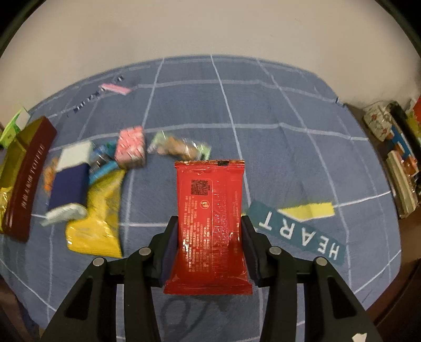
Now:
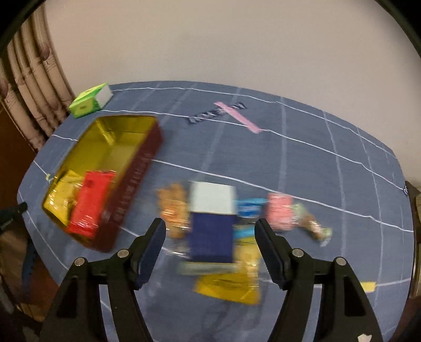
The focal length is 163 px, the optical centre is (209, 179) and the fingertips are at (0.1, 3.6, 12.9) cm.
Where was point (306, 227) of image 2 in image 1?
[169, 150]
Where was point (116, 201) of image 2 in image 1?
[21, 191]
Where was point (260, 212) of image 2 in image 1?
[112, 152]
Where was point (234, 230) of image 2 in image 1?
[90, 176]
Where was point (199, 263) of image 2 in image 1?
[53, 210]
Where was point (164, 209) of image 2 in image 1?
[46, 182]
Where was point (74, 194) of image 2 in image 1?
[3, 203]
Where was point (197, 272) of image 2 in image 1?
[52, 221]
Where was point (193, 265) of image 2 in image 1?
[49, 213]
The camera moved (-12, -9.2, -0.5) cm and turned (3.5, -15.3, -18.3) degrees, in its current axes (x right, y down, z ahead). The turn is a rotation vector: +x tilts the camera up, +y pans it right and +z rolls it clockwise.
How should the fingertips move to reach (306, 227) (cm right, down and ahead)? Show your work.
In image 1: (169, 150)
Lens distortion: too large to triangulate
Depth by eye: about 18.9 cm
Right of the camera: about 13.4 cm
Down from the camera: about 6.6 cm
Offset = (right, down, depth) - fingertips = (13.4, 6.6, 18.9) - (0.1, 3.6, 12.9) = (13.3, 3.0, 6.0) cm
Between the fingers? no
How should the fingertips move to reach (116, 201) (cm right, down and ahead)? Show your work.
In image 1: (21, 191)
Lens distortion: too large to triangulate
Depth by eye: about 19.3 cm
Right of the camera: about -12.6 cm
Down from the camera: about 3.1 cm
Offset = (right, down, depth) - fingertips = (-12.6, 3.1, 19.3) - (0.1, 3.6, 12.9) = (-12.7, -0.5, 6.4) cm
Between the fingers? no
